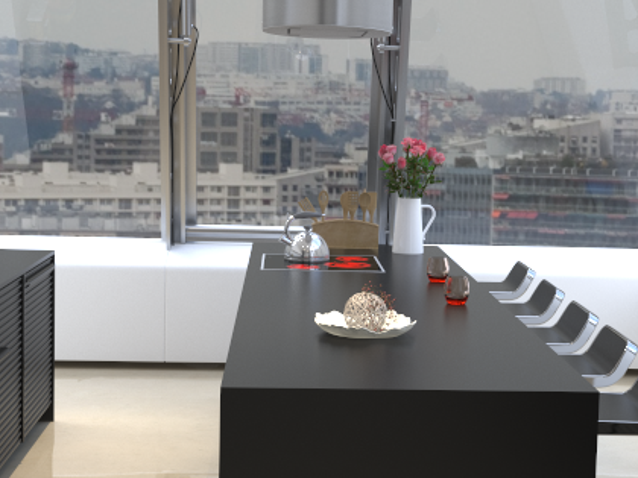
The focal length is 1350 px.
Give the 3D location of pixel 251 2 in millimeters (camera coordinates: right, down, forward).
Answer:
(-395, -1397, 7978)

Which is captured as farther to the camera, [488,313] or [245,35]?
[245,35]

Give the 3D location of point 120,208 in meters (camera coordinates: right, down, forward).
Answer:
(-1.23, -0.19, 8.46)

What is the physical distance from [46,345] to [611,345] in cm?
305

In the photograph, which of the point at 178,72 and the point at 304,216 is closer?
the point at 304,216

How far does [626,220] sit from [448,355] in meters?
4.78

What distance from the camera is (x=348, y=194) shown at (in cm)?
710

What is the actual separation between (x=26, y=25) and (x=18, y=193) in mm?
1061

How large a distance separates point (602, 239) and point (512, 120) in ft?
3.31

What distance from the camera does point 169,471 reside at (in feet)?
19.3

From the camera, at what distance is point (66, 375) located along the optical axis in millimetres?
7897

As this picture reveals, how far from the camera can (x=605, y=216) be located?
27.9 ft

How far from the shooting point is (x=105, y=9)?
799cm

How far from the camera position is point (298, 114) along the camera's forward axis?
824 cm

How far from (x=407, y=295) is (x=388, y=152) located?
5.34 ft

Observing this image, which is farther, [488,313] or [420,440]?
[488,313]

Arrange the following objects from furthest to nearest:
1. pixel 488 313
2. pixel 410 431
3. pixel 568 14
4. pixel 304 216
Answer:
pixel 568 14 > pixel 304 216 > pixel 488 313 > pixel 410 431

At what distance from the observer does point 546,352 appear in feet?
13.6

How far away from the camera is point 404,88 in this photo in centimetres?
816

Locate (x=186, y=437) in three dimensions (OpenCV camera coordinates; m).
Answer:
(-0.63, 0.95, 6.48)

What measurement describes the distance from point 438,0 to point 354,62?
24.5 inches

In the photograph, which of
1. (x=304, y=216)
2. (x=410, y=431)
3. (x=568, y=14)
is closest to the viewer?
(x=410, y=431)

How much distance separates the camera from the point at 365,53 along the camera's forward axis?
8107mm
